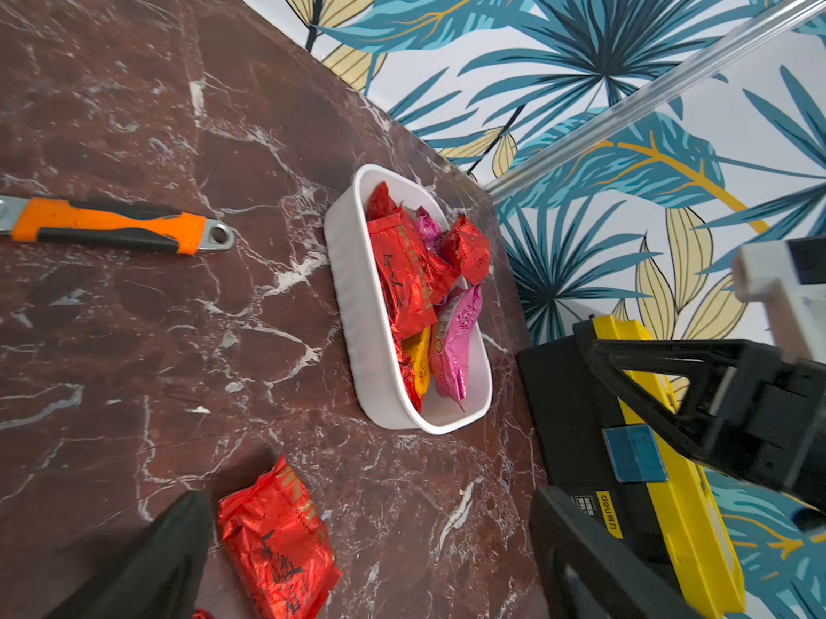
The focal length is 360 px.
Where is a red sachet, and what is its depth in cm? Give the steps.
Position in the image: (272, 527)
Edge pixels: (236, 569), (324, 525)
Size in the image = sqrt((324 - 236)^2 + (569 - 525)^2) = 98 px
Physical size: about 5.7 cm
Distance from the camera = focal length * physical size / size in the image = 360 * 5.7 / 98 = 20.9 cm
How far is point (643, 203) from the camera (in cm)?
66.5
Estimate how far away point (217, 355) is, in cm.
25.1
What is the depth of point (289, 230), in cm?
33.6
